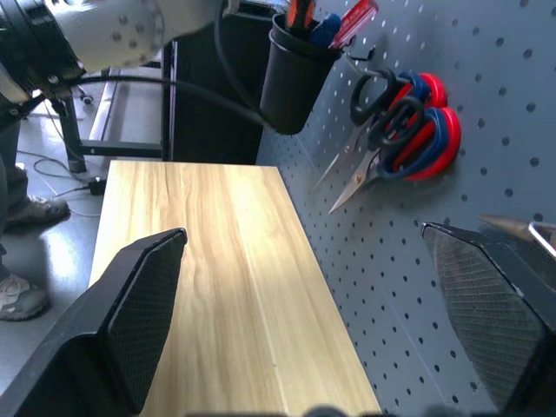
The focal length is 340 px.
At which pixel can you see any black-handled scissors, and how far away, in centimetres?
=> (383, 95), 28.4 centimetres
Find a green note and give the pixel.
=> No green note in view, so I can't say.
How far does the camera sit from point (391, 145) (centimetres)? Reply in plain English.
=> Along the camera's viewing axis, point (391, 145) is 27.7 centimetres out.
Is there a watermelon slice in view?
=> No
